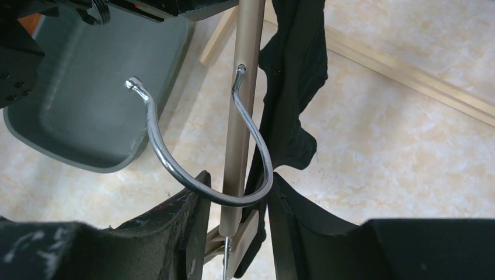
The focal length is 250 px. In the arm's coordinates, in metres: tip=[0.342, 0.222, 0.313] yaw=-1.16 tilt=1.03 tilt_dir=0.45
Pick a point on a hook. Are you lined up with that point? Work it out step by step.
Hook: at (227, 200)
Going straight down, the gripper lands at: (240, 176)
Offset right in the picture ≈ -0.002 m
Offset up in the picture ≈ -0.011 m
Picture right, in the arm's axes = (cos(yaw), sin(yaw)) = (cos(-1.16), sin(-1.16)) = (0.399, -0.917)
Picture up, in the arm's axes = (-sin(yaw), cos(yaw)) = (0.917, 0.399)
Move = offset right * picture right + offset up * picture up = -0.002 * (0.399, -0.917) + (-0.011) * (0.917, 0.399) = (-0.011, -0.003) m
Goal = tip + move = (0.342, 0.222) + (-0.011, -0.003) = (0.331, 0.219) m
Distance to move = sqrt((-0.011)^2 + (-0.003)^2) = 0.011 m
Lined up (within 0.02 m)? 0.011 < 0.02, so yes
